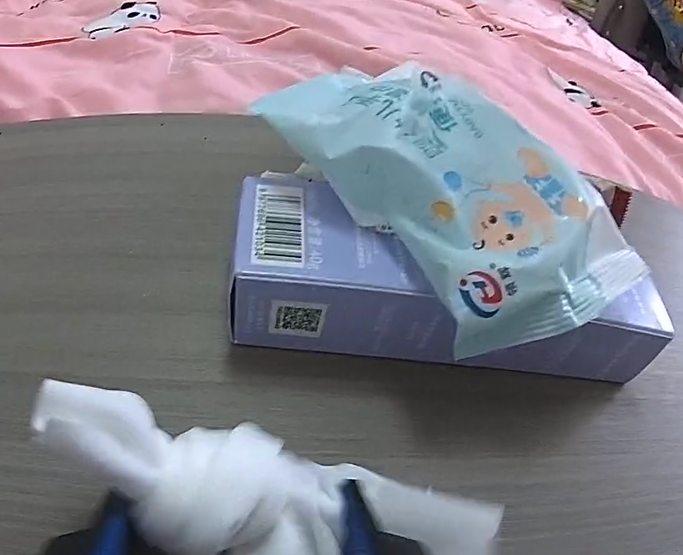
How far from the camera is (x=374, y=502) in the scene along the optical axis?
0.117 metres

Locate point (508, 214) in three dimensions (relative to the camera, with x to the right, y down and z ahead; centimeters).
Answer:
(4.5, -1.8, 13.3)

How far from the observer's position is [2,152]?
20.0 centimetres

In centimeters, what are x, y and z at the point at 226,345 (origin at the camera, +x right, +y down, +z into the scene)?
(-3.4, 2.0, 14.9)

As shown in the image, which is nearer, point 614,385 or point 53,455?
point 53,455

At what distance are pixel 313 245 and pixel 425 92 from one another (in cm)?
5.7

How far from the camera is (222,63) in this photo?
1.475 ft

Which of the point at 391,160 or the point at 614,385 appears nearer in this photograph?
the point at 391,160

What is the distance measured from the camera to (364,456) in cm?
13.3

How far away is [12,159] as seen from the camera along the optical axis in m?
0.197

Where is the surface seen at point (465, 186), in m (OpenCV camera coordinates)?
(0.033, -0.025, 0.133)

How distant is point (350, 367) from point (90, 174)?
0.441 feet

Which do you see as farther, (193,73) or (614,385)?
(193,73)

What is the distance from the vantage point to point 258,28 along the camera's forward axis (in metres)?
0.519

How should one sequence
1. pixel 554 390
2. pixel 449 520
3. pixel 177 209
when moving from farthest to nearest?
pixel 177 209 > pixel 554 390 > pixel 449 520

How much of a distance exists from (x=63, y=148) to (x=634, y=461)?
26.3 centimetres

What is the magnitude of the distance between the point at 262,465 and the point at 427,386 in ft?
0.213

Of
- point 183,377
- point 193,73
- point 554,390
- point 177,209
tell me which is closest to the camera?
point 183,377

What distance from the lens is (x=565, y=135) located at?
0.460 meters

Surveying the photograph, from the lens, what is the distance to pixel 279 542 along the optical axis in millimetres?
102

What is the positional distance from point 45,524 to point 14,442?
2.6cm

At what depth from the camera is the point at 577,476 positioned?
0.142 meters

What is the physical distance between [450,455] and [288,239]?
2.96 inches
